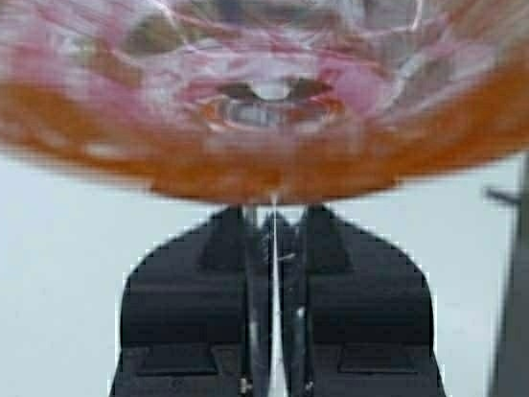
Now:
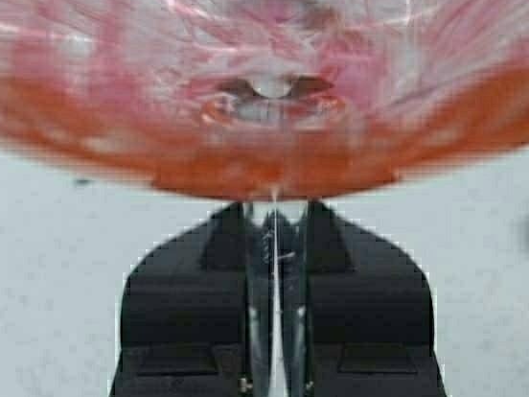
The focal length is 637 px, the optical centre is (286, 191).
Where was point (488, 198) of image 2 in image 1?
out of view
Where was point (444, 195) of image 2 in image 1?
out of view
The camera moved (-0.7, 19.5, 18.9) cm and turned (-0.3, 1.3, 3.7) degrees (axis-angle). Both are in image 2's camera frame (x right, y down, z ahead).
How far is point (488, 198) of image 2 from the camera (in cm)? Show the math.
In image 1: out of view, so can't triangulate
Estimated depth ≈ 34.6 cm
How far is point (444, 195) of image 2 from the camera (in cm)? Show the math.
In image 1: out of view, so can't triangulate
Estimated depth ≈ 34.3 cm
